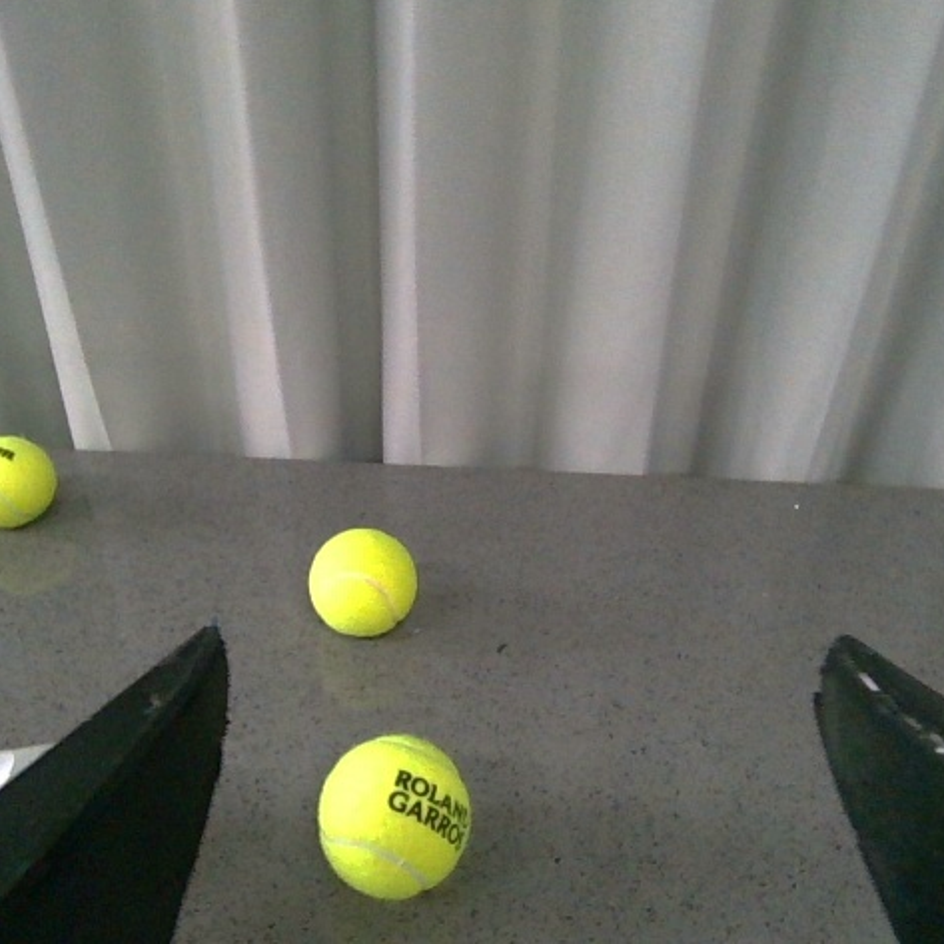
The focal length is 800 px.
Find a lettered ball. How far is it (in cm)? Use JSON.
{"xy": [396, 815], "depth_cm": 31.7}
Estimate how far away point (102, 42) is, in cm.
54.1
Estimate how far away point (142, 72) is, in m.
0.56
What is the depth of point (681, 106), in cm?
54.2
